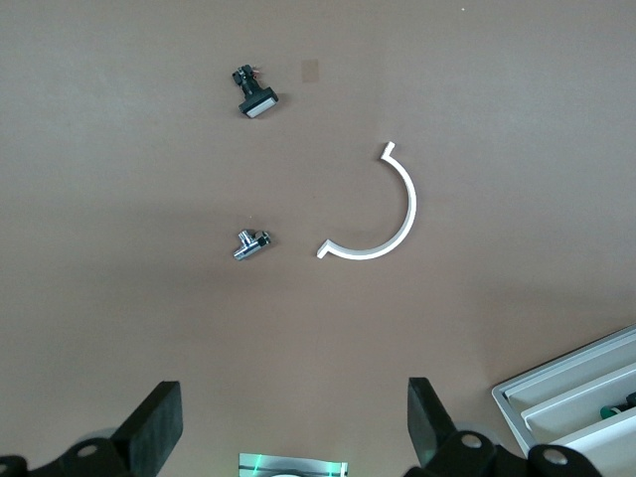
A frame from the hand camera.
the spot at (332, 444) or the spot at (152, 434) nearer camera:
The spot at (152, 434).
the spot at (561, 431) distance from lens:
54 cm.
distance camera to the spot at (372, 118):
54 cm.
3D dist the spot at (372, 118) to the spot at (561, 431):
52 cm.
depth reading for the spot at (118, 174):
57 cm.
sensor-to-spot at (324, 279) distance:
60 cm.
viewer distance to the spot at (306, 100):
54 cm.
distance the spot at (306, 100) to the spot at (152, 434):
49 cm.
